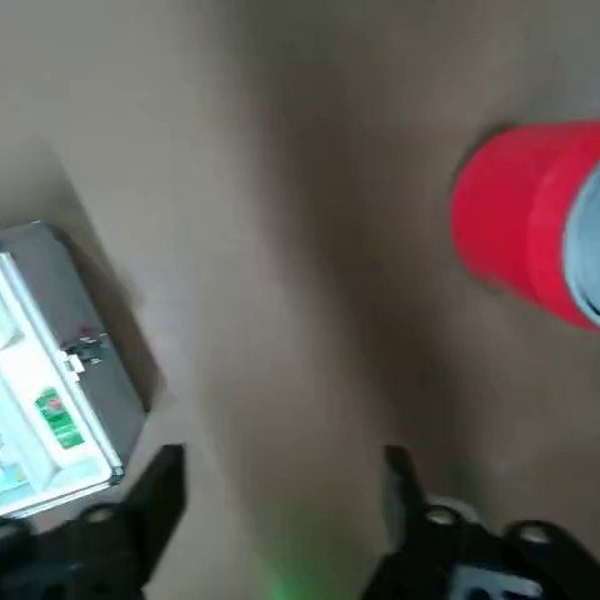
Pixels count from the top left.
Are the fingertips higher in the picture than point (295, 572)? Yes.
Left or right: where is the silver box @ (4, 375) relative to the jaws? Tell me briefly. Looks like left.
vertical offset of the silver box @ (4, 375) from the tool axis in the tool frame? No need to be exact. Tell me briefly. Move 0.05 m down.
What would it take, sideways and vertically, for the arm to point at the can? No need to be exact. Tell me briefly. Move 0.18 m right and 0.08 m up.
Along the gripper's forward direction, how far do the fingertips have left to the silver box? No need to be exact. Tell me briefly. The silver box: 0.28 m.
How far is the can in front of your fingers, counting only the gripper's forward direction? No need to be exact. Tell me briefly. 0.24 m ahead.
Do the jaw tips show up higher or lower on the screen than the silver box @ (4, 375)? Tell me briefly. In the picture, the jaw tips appear lower than the silver box @ (4, 375).
